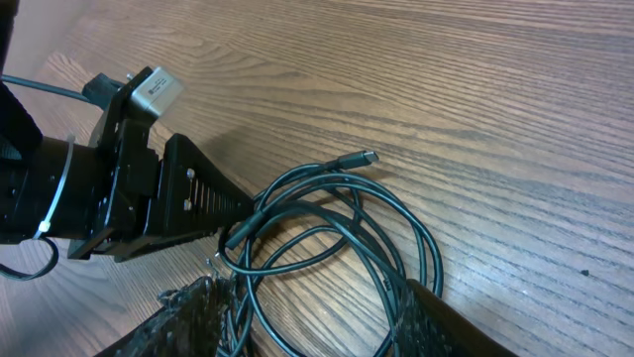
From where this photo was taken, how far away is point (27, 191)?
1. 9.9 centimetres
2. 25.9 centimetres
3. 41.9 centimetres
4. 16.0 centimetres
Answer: 4
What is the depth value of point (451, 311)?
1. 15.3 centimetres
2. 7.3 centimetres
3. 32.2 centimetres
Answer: 2
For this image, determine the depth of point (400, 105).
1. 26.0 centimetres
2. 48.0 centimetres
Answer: 1
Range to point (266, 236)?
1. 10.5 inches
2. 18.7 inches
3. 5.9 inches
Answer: 1
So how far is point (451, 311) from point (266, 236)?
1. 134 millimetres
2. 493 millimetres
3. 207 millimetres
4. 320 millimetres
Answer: 3
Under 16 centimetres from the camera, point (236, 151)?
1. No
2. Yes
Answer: 1
